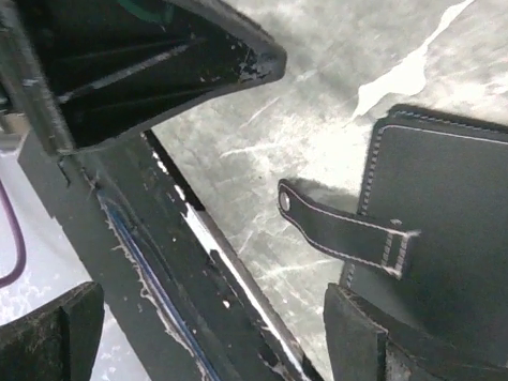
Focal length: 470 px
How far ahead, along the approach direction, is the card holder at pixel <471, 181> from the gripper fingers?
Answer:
4.6 cm
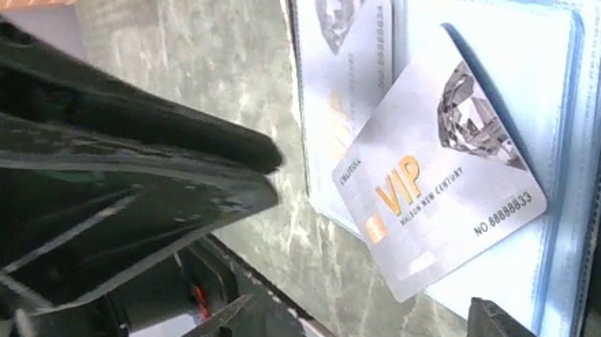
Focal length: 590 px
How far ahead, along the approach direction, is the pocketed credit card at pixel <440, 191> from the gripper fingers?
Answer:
3.8 cm
